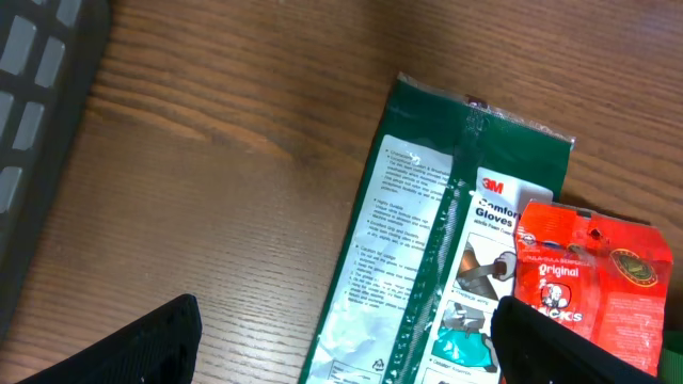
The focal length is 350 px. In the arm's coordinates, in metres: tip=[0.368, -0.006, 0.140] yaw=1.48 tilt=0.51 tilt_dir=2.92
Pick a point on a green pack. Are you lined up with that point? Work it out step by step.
Green pack: pixel (463, 161)
Spot straight below the gripper: (323, 250)
Error right in the picture ≈ 0.098 m
Error up in the picture ≈ 0.065 m
Picture right, in the arm's axes = (cos(yaw), sin(yaw)) = (cos(1.48), sin(1.48)) = (0.091, 0.996)
Picture up, in the arm's axes = (-sin(yaw), cos(yaw)) = (-0.996, 0.091)
Move = error right * picture right + error up * picture up = 0.098 * (0.091, 0.996) + 0.065 * (-0.996, 0.091) = (-0.056, 0.104) m
Target = tip + move = (0.368, -0.006) + (-0.056, 0.104) = (0.312, 0.098) m
Distance to move = sqrt((-0.056)^2 + 0.104^2) = 0.118 m
Lined up (within 0.02 m)? 0.118 >= 0.02, so no
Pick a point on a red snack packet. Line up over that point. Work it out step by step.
Red snack packet: pixel (593, 257)
Spot straight below the gripper: (323, 250)
Error right in the picture ≈ 0.179 m
Error up in the picture ≈ 0.000 m
Picture right, in the arm's axes = (cos(yaw), sin(yaw)) = (cos(1.48), sin(1.48)) = (0.091, 0.996)
Picture up, in the arm's axes = (-sin(yaw), cos(yaw)) = (-0.996, 0.091)
Move = error right * picture right + error up * picture up = 0.179 * (0.091, 0.996) + 0.000 * (-0.996, 0.091) = (0.016, 0.178) m
Target = tip + move = (0.368, -0.006) + (0.016, 0.178) = (0.384, 0.172) m
Distance to move = sqrt(0.016^2 + 0.178^2) = 0.179 m
Lined up before moving (within 0.02 m)? 0.179 >= 0.02, so no
